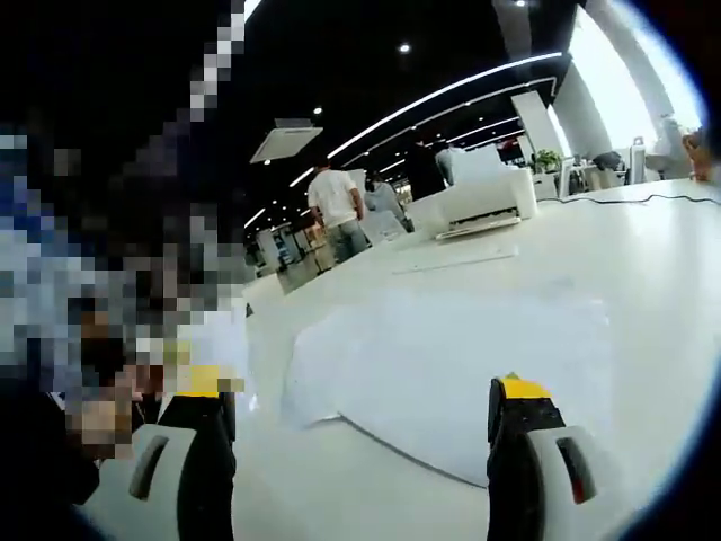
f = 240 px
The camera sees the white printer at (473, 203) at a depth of 64.9 cm.
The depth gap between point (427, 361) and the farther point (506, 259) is 14.8 cm.
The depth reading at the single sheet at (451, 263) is 47.2 cm.
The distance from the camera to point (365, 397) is 19.8 cm.
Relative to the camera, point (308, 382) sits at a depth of 25.3 cm.
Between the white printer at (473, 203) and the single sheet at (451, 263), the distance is 30.7 cm.
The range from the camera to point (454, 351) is 21.2 cm.
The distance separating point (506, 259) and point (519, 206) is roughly 32.5 cm.
